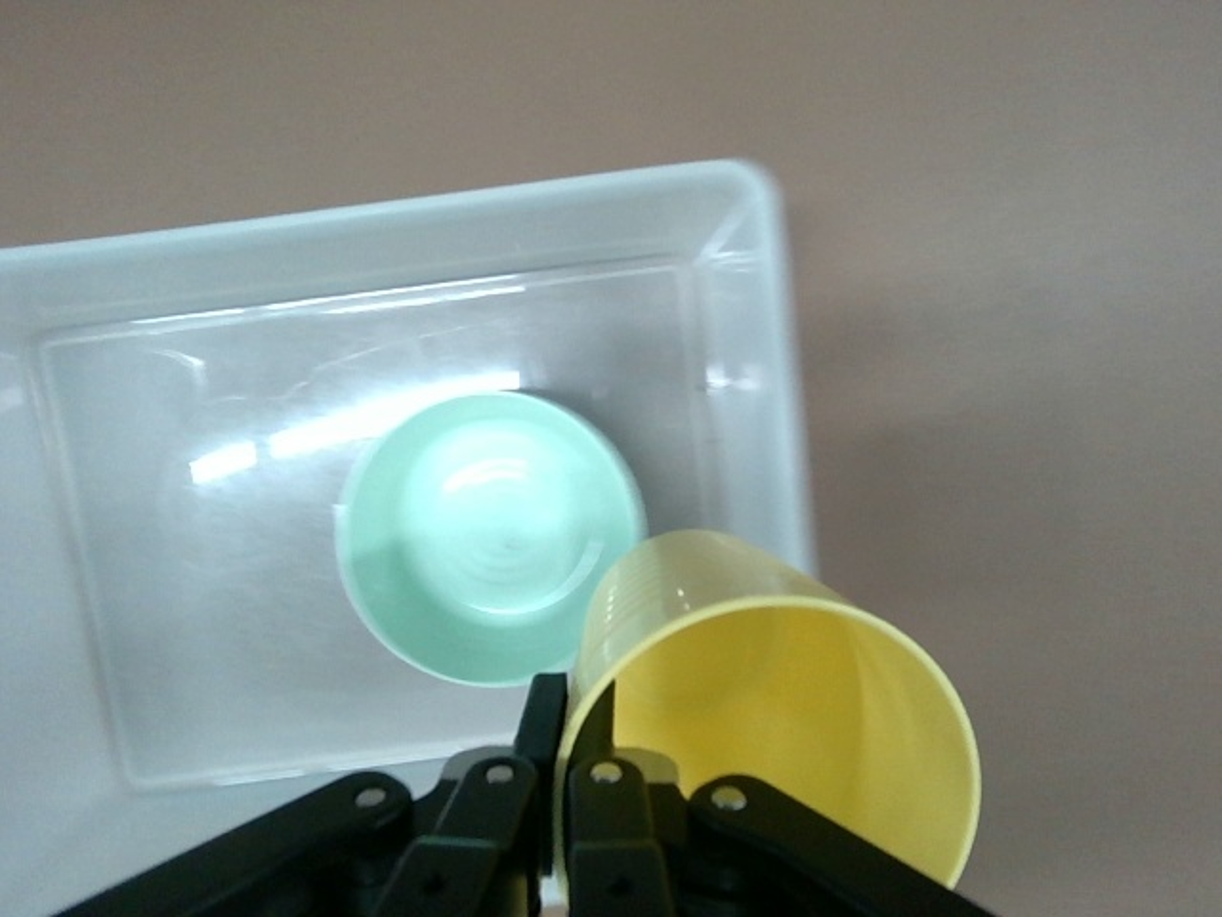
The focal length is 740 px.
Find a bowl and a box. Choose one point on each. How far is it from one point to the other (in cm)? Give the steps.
Bowl: pixel (495, 535), depth ≈ 34.0 cm
Box: pixel (382, 249), depth ≈ 26.9 cm
Gap in the image plane ≈ 11.5 cm
Depth gap = 34.0 - 26.9 = 7.1 cm
Distance = √(gap in the image plane² + depth gap²) = √(11.5² + 7.1²) = 13.5 cm
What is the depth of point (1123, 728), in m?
0.359
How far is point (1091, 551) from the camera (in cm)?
34.8
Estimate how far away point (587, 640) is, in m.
0.170
